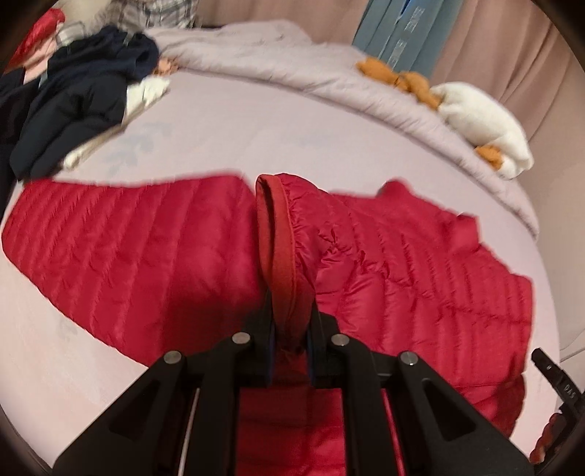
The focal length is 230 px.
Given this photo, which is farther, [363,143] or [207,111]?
[363,143]

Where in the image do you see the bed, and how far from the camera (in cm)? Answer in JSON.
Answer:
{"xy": [219, 121], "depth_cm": 31.5}

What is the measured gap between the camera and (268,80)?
0.446 m

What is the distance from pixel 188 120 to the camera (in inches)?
11.86

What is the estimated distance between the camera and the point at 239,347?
0.225 feet

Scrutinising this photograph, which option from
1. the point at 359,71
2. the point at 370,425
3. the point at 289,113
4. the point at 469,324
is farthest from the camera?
the point at 359,71

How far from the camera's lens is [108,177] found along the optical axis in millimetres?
205

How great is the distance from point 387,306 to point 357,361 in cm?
10.8

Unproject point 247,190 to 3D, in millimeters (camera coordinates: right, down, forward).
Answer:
(-34, -38, 167)

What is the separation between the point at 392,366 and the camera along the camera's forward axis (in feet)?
0.210

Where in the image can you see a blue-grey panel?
(402, 33)

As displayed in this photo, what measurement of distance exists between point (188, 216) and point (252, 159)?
6.24 inches

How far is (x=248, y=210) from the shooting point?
15.7cm

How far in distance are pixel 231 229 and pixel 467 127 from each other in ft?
2.601

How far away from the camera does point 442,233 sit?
25.2 cm

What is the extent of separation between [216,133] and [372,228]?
255 millimetres

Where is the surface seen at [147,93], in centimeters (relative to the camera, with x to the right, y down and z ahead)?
(-27.6, -28.0, 29.5)

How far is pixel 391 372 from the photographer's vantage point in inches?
2.44
